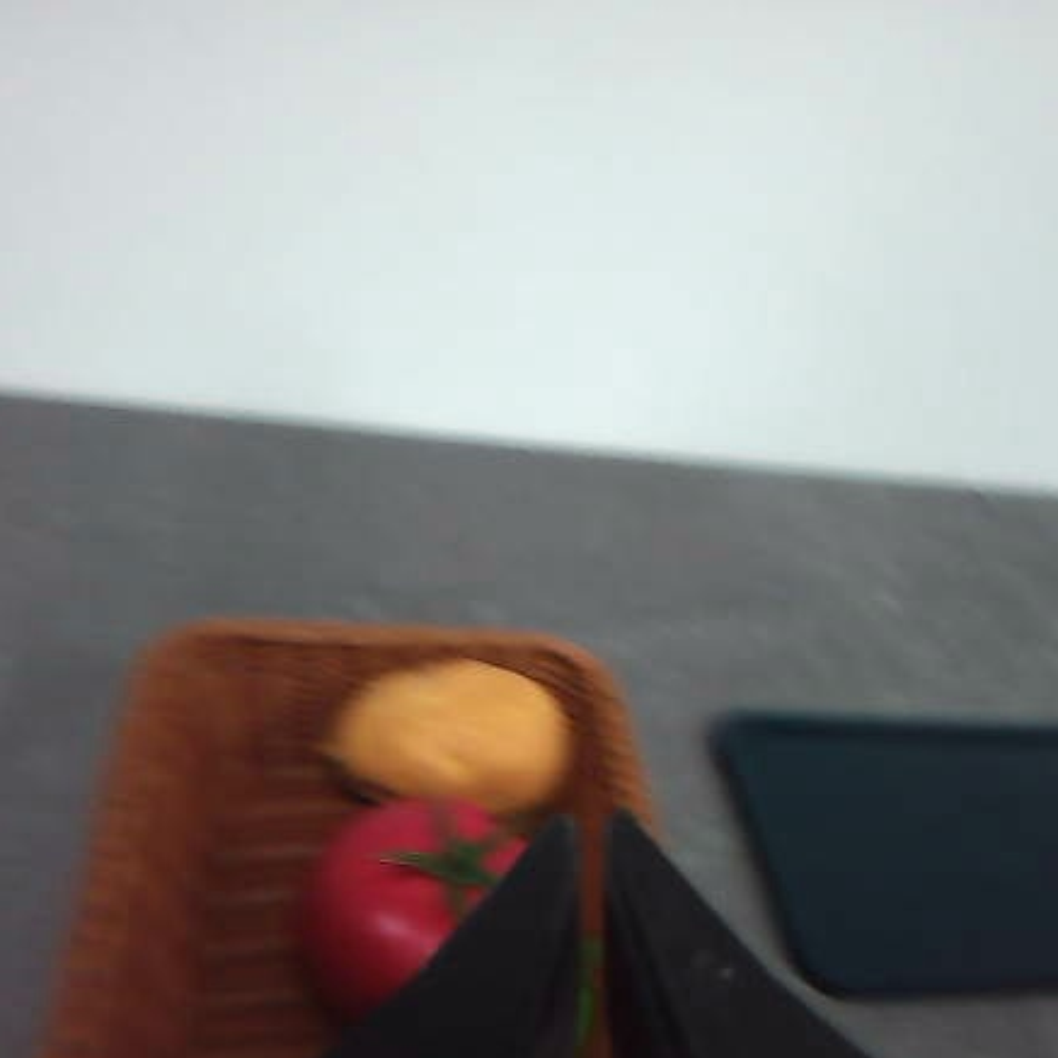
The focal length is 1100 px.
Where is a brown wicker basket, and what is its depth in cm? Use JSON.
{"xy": [190, 1015], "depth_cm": 37.7}
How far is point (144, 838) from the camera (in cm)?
37.2
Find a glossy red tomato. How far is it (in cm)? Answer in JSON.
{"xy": [410, 865], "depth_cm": 36.3}
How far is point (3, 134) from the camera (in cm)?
60.0
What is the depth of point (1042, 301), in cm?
80.8
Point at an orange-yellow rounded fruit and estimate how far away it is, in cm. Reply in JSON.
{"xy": [463, 727], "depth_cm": 43.2}
